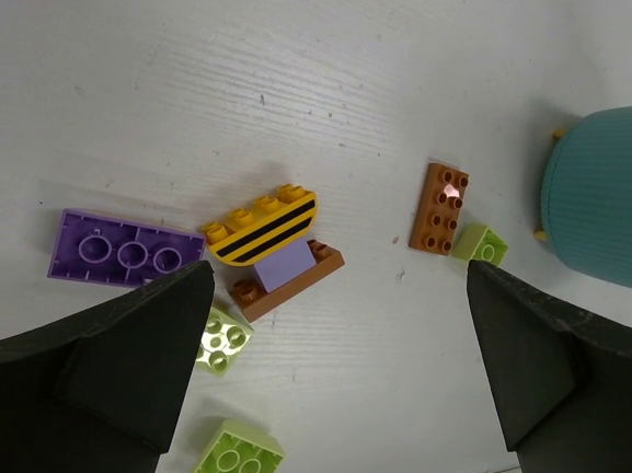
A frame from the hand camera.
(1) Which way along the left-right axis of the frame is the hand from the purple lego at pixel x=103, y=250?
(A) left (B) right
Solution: B
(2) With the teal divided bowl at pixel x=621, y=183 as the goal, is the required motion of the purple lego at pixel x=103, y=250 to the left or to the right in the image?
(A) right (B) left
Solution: A
